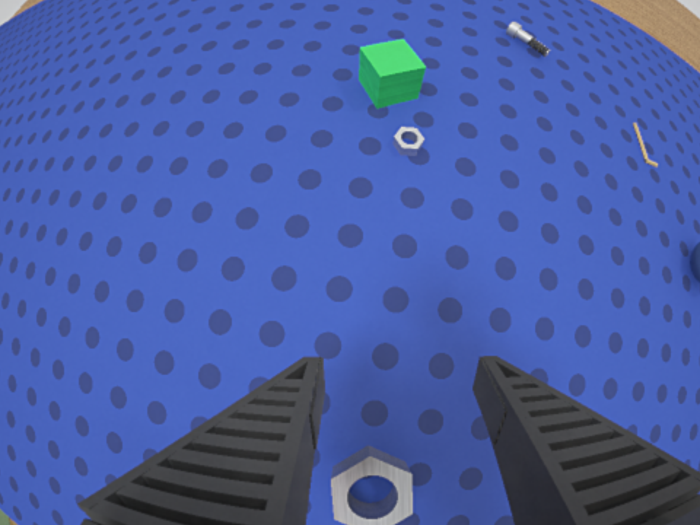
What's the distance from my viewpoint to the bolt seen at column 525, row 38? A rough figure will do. approx. 23cm
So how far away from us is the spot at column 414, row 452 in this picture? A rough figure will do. approx. 16cm
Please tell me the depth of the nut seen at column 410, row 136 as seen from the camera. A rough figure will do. approx. 20cm
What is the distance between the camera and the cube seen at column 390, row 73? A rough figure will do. approx. 18cm
